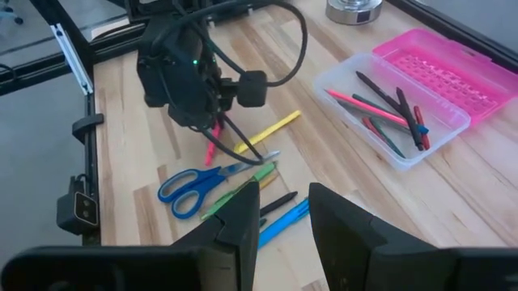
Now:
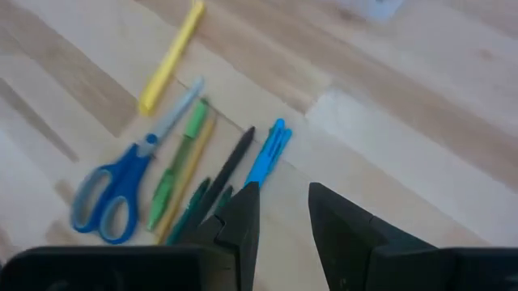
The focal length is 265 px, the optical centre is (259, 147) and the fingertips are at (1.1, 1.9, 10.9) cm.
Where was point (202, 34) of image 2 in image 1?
[290, 128]
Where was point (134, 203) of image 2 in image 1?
[202, 199]
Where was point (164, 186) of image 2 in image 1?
[225, 199]
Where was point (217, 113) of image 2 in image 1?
[278, 174]
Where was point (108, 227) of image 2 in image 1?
[178, 205]
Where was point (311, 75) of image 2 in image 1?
[344, 180]
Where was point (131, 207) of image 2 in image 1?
[199, 201]
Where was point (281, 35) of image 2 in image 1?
[337, 151]
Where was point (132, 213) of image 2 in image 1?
[197, 204]
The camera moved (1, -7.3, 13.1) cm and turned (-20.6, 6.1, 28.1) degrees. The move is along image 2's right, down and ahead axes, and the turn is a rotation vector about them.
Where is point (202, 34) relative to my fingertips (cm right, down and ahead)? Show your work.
Match in image 1: (290, 128)
Lens distortion: small
Corrected for the turn = (290, 128) rotated by (20.6, -6.1, -28.1) degrees = (226, 22)
Shift in x = 226 - 202 = 24 px
Pixels from centre = 226 - 259 = -33 px
Depth = (focal length * move right - pixels from centre * move ahead) / shift = (265 * 1 - (-33) * 13.1) / 24 = (265 - (-432.3)) / 24 = 697.3 / 24 = 29.1 cm
Right of the camera = (x - centre x) * depth / focal length = (202 - 259) * 29.1 / 265 = -6.3 cm
Down from the camera = (y - centre y) * depth / focal length = (34 - 147) * 29.1 / 265 = -12.4 cm
From the fingertips = (right, down, depth) - fingertips = (-6.3, -12.4, 29.1) - (1.1, 1.9, 10.9) = (-7.4, -14.3, 18.2) cm
Between the fingers? no
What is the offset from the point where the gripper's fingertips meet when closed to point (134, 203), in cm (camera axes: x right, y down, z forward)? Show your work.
Match in image 1: (202, 199)
Lens distortion: small
Corrected for the turn = (202, 199) rotated by (20.6, -6.1, -28.1) degrees = (183, 134)
Shift in y = 134 - 203 = -69 px
Pixels from centre = 134 - 147 = -13 px
Depth = (focal length * move down - pixels from centre * move ahead) / shift = (265 * (-7.3) - (-13) * 13.1) / (-69) = (-1934.5 - (-170.3)) / (-69) = -1764.2 / (-69) = 25.6 cm
Right of the camera = (x - centre x) * depth / focal length = (134 - 259) * 25.6 / 265 = -12.1 cm
Down from the camera = (y - centre y) * depth / focal length = (203 - 147) * 25.6 / 265 = 5.4 cm
From the fingertips = (right, down, depth) - fingertips = (-12.1, 5.4, 25.6) - (1.1, 1.9, 10.9) = (-13.2, 3.5, 14.7) cm
Between the fingers? no
